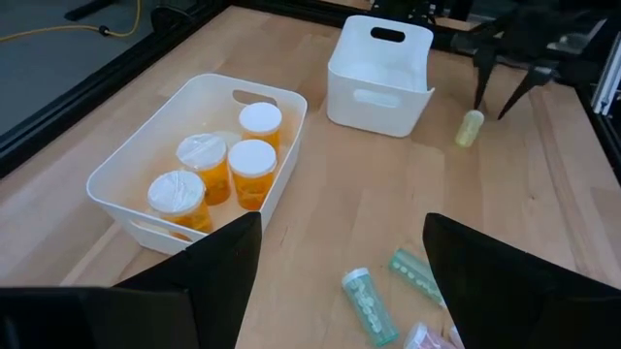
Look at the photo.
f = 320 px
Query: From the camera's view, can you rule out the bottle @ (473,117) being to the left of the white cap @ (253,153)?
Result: Yes
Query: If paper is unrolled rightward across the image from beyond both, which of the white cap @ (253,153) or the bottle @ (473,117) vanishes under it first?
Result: The white cap
